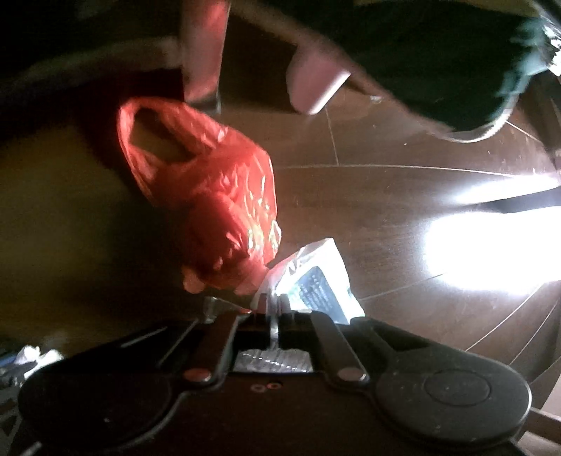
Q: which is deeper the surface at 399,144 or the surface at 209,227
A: the surface at 399,144
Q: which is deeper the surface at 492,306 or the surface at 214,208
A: the surface at 492,306
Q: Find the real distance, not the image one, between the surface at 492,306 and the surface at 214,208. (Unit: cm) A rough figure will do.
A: approximately 49cm
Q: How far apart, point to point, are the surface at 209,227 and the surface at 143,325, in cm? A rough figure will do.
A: approximately 11cm
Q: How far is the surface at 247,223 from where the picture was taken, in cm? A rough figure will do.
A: approximately 19cm
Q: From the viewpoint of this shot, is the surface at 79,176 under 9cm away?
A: no
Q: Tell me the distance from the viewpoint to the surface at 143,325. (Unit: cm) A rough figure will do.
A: approximately 21cm
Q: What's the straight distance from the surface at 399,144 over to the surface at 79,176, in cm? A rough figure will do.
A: approximately 36cm
